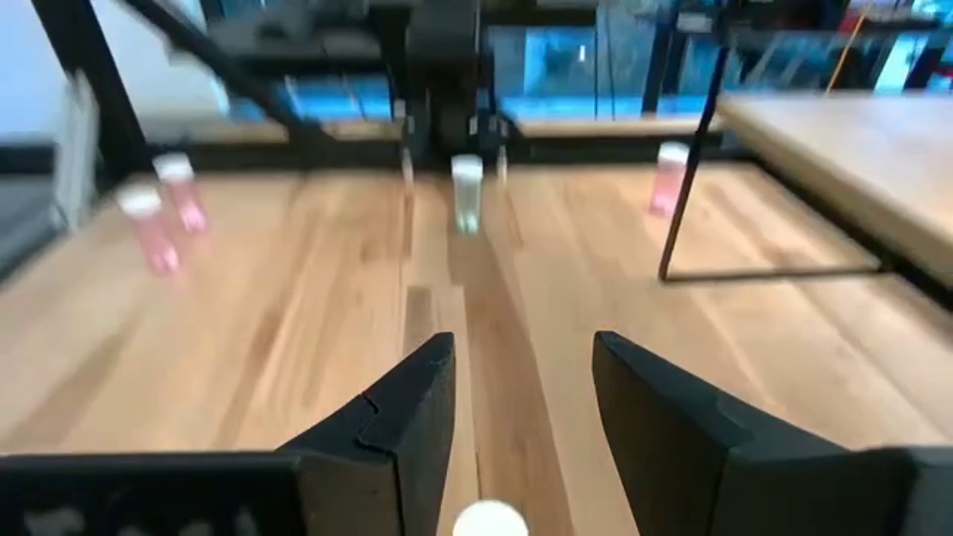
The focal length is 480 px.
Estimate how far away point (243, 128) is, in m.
0.606
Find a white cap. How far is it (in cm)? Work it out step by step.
Position in the image: (137, 198)
Opposite edges: (116, 201), (160, 201)
Span in pixels = 160 - 116 = 44 px
True span ≈ 3.2 cm
Distance from the camera = focal length * true span / span in pixels = 480 * 3.2 / 44 = 34.9 cm
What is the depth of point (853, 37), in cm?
208.1
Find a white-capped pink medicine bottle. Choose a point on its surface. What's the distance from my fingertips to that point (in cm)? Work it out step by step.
Where the fingertips would meet: pixel (533, 352), depth ≈ 10.9 cm
White-capped pink medicine bottle: pixel (673, 151), depth ≈ 46.3 cm
Ahead = object depth - fingertip depth = 46.3 - 10.9 = 35.4 cm
Right of the fingertips ≈ 17.0 cm
Down from the fingertips ≈ -13.4 cm
Straight-line distance = sqrt(ahead^2 + right^2 + down^2) = sqrt(35.4^2 + 17.0^2 + (-13.4)^2) = 41.5 cm
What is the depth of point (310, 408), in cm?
28.0
